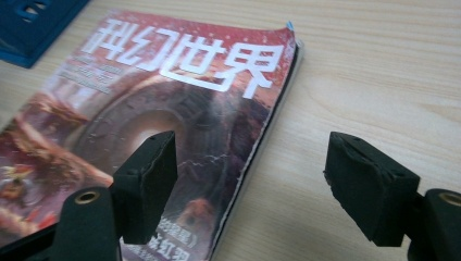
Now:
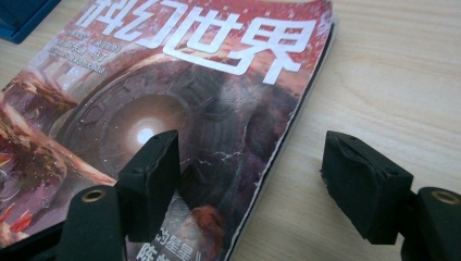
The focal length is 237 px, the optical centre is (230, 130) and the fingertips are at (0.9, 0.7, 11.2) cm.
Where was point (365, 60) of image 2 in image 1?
[327, 75]
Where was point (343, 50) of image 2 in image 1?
[309, 67]
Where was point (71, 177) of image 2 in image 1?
[86, 182]
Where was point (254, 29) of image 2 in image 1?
[235, 53]
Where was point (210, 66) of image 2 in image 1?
[199, 85]
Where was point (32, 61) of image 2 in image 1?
[44, 84]
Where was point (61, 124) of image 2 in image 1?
[75, 138]
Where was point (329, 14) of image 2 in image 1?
[293, 41]
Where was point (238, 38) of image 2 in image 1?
[222, 61]
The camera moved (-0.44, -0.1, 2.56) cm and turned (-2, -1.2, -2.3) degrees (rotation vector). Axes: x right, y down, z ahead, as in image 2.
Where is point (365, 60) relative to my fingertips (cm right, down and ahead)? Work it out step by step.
Same point in image 1: (327, 75)
Lens distortion: small
Corrected for the turn = (327, 75) rotated by (2, 1.2, 2.3) degrees = (336, 70)
Shift in x = 336 − 365 = -29 px
Pixels from centre = 336 − 230 = 106 px
Depth = (focal length × move right − pixels from centre × move ahead) / shift = (237 × (-0.44) − 106 × 2.56) / (-29) = (-104.28 − 271.36) / (-29) = -375.64 / (-29) = 13.0 cm
Right of the camera ≈ 7.6 cm
Down from the camera ≈ -3.8 cm
From the fingertips = (right, down, depth) − fingertips = (7.6, -3.8, 13.0) − (0.9, 0.7, 11.2) = (6.7, -4.5, 1.8) cm
Between the fingers? no
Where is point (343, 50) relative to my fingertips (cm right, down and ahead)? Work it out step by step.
Same point in image 1: (309, 67)
Lens distortion: small
Corrected for the turn = (309, 67) rotated by (2, 1.2, 2.3) degrees = (318, 61)
Shift in x = 318 − 343 = -25 px
Pixels from centre = 318 − 230 = 88 px
Depth = (focal length × move right − pixels from centre × move ahead) / shift = (237 × (-0.44) − 88 × 2.56) / (-25) = (-104.28 − 225.28) / (-25) = -329.56 / (-25) = 13.2 cm
Right of the camera = (x − centre x) × depth / focal length = (343 − 230) × 13.2 / 237 = 6.3 cm
Down from the camera = (y − centre y) × depth / focal length = (50 − 130) × 13.2 / 237 = -4.5 cm
From the fingertips = (right, down, depth) − fingertips = (6.3, -4.5, 13.2) − (0.9, 0.7, 11.2) = (5.4, -5.2, 2.0) cm
Between the fingers? no
